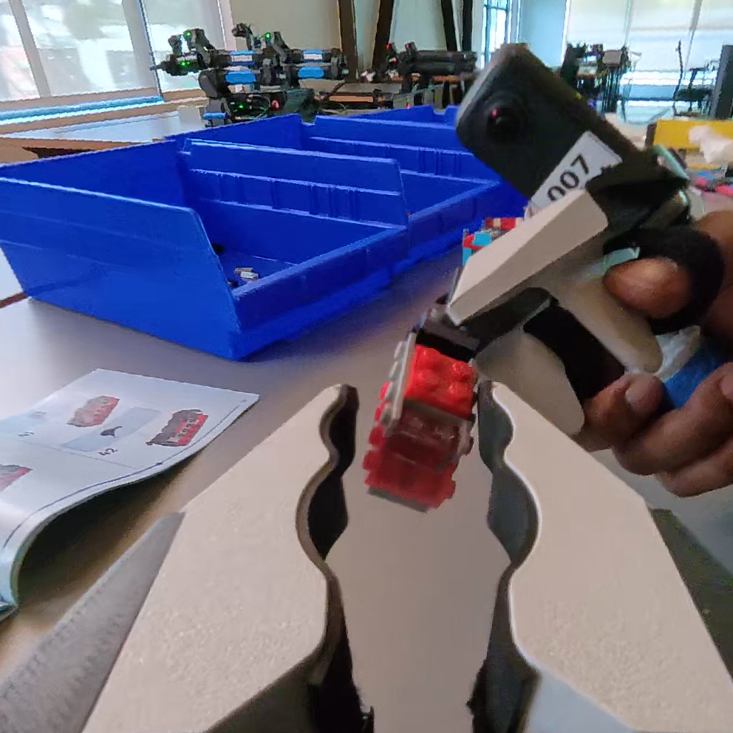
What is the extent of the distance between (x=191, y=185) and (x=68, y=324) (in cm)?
22.9

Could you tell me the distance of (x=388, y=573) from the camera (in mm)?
239

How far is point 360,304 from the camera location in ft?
1.704

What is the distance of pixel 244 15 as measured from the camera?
15.101 ft

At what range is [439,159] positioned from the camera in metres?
0.728

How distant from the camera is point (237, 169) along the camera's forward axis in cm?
62.9

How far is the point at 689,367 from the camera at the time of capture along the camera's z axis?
204mm

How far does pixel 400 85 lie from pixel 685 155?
308.7 cm

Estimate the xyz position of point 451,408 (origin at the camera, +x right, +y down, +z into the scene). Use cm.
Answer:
(2.0, 1.1, 13.6)

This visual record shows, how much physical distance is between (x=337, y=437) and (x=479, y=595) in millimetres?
141

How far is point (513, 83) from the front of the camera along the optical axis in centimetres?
26.5

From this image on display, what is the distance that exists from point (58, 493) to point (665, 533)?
0.845 feet

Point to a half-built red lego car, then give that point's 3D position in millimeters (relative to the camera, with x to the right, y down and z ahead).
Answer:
[422,420], at (14, 13, 135)

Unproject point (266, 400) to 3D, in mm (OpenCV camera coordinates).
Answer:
(-60, 25, 379)

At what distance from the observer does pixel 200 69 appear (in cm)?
250.5
